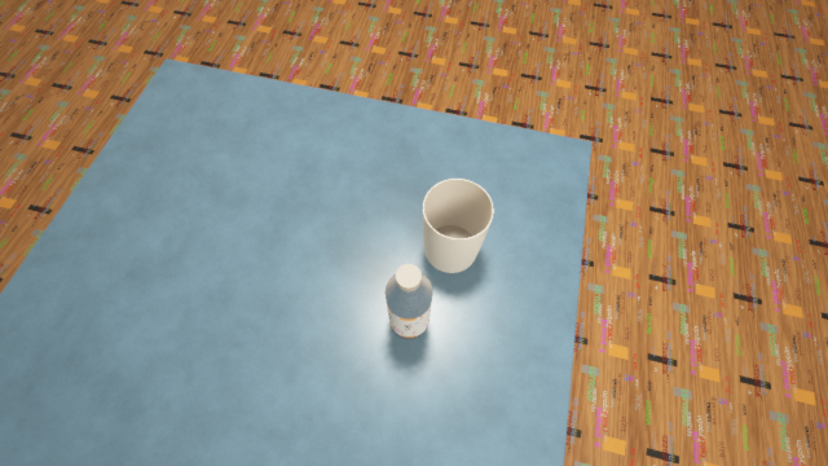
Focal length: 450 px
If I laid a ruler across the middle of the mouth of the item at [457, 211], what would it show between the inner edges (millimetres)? 96 millimetres.
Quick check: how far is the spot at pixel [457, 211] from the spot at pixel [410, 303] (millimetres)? 226 millimetres.
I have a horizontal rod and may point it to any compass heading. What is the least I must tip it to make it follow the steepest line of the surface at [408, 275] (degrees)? 0 deg.
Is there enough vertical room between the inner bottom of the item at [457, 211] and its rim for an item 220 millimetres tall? No.
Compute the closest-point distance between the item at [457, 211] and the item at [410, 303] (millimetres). 60 millimetres.
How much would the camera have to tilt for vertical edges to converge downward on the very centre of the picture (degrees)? 27 deg.
